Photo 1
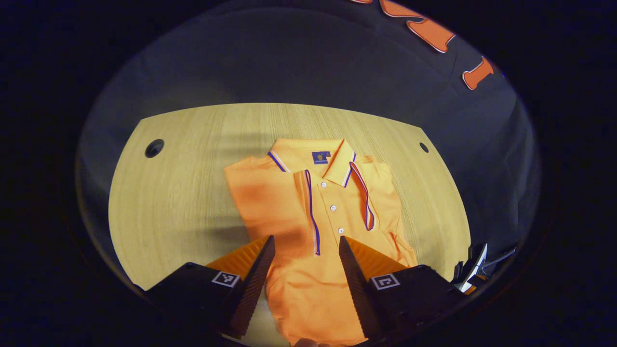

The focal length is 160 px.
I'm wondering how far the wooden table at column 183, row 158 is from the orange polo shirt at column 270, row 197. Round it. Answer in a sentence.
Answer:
As the crow flies, the orange polo shirt at column 270, row 197 to the wooden table at column 183, row 158 is 20 centimetres.
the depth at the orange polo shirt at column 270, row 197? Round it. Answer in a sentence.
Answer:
The distance from the camera to the orange polo shirt at column 270, row 197 comes out to 23 centimetres.
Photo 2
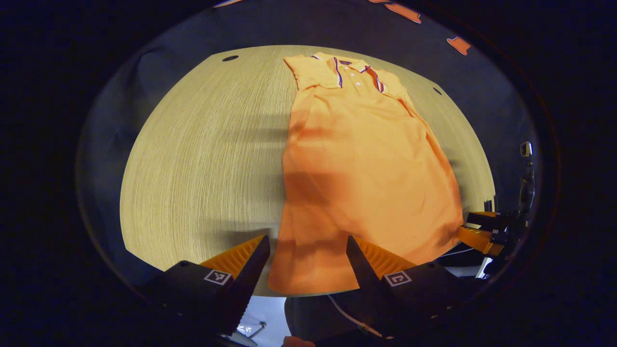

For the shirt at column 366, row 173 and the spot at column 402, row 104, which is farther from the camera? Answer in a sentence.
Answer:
Seen from the camera, of the shirt at column 366, row 173 and the spot at column 402, row 104 the further one is the spot at column 402, row 104.
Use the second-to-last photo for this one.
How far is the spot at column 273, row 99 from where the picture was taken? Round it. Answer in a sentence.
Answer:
The spot at column 273, row 99 appears at a camera distance of 35 centimetres.
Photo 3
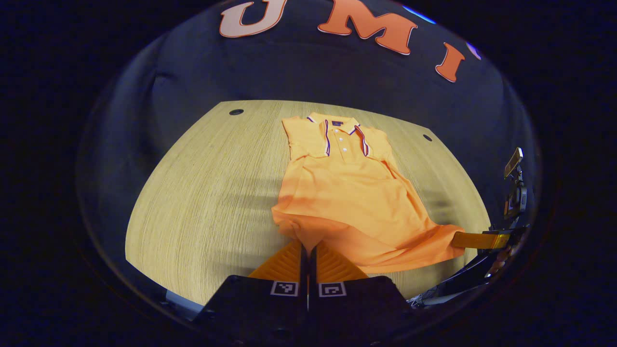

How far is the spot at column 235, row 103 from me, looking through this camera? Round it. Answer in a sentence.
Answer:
The estimated depth of the spot at column 235, row 103 from the camera is 57 centimetres.
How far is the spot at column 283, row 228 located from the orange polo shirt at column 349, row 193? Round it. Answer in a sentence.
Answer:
As the crow flies, the spot at column 283, row 228 to the orange polo shirt at column 349, row 193 is 14 centimetres.
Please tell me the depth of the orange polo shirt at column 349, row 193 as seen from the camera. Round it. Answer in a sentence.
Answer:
Relative to the camera, the orange polo shirt at column 349, row 193 sits at a depth of 28 centimetres.
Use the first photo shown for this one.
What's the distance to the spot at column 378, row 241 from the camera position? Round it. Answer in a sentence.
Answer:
Along the camera's viewing axis, the spot at column 378, row 241 is 23 centimetres out.
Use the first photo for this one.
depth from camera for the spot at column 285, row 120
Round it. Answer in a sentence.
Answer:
The depth at the spot at column 285, row 120 is 34 centimetres.
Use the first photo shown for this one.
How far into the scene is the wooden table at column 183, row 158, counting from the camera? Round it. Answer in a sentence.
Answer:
Measured from the camera, the wooden table at column 183, row 158 is 22 centimetres away.
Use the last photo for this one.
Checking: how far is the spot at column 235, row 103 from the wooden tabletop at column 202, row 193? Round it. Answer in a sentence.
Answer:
Measured in 3D, the distance from the spot at column 235, row 103 to the wooden tabletop at column 202, row 193 is 54 centimetres.
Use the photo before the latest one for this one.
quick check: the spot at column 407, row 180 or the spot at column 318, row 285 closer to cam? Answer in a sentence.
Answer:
Of the spot at column 407, row 180 and the spot at column 318, row 285, the shallower in depth is the spot at column 318, row 285.
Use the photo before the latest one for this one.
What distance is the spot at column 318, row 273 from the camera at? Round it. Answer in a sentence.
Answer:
The camera sees the spot at column 318, row 273 at a depth of 15 centimetres.
